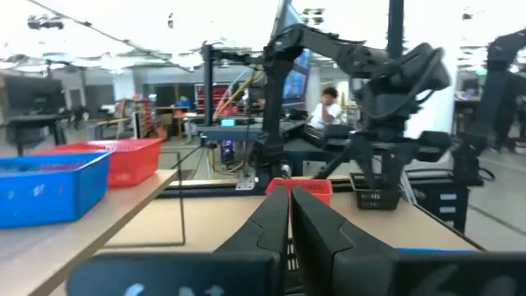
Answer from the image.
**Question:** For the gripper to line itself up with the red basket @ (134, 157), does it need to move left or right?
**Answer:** Left

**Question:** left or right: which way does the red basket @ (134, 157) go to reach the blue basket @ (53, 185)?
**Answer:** Left

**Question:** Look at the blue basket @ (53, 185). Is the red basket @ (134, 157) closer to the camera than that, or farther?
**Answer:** Farther

